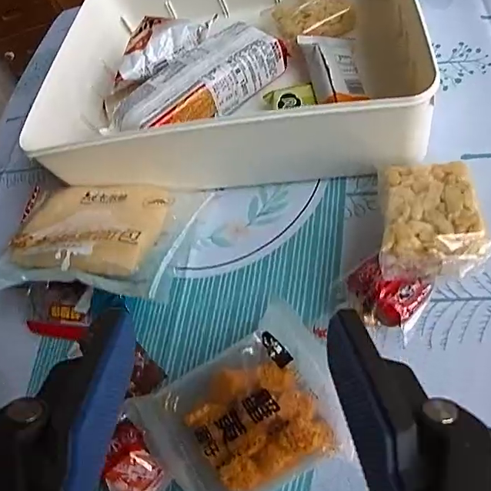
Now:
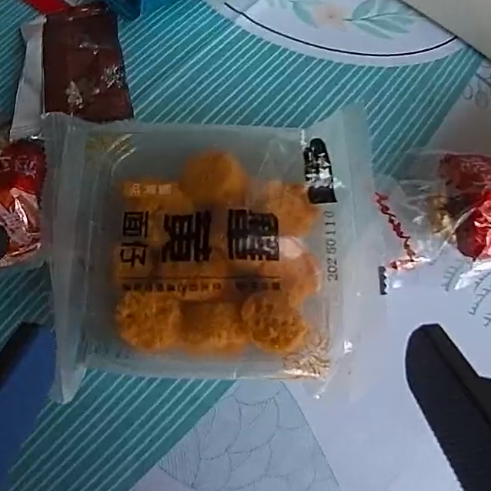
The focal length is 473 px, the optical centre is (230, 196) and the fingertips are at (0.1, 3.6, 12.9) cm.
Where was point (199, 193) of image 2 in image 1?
[224, 399]
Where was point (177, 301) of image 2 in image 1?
[247, 457]
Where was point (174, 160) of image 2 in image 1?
[202, 391]
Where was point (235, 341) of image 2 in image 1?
[287, 459]
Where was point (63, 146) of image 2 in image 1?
[141, 415]
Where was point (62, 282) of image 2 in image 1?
[186, 483]
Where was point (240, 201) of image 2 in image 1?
[244, 392]
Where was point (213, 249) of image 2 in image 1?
[245, 424]
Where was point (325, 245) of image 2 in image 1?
[300, 385]
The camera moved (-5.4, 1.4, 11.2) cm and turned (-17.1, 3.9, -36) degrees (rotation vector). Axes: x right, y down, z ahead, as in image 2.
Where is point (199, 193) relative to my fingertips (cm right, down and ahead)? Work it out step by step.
Same point in image 1: (224, 399)
Lens distortion: too large to triangulate
Depth ≈ 15.9 cm
Right of the camera = (x - centre x) · depth / focal length = (199 - 230) · 15.9 / 473 = -1.0 cm
Down from the camera = (y - centre y) · depth / focal length = (193 - 196) · 15.9 / 473 = -0.1 cm
Offset = (right, down, depth) - fingertips = (-1.0, -0.1, 15.9) - (0.1, 3.6, 12.9) = (-1.1, -3.7, 3.0) cm
Between the fingers? no
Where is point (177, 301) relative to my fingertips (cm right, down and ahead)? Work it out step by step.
Same point in image 1: (247, 457)
Lens distortion: too large to triangulate
Depth ≈ 15.1 cm
Right of the camera = (x - centre x) · depth / focal length = (177 - 230) · 15.1 / 473 = -1.7 cm
Down from the camera = (y - centre y) · depth / focal length = (301 - 196) · 15.1 / 473 = 3.4 cm
Offset = (right, down, depth) - fingertips = (-1.7, 3.4, 15.1) - (0.1, 3.6, 12.9) = (-1.8, -0.2, 2.2) cm
Between the fingers? no
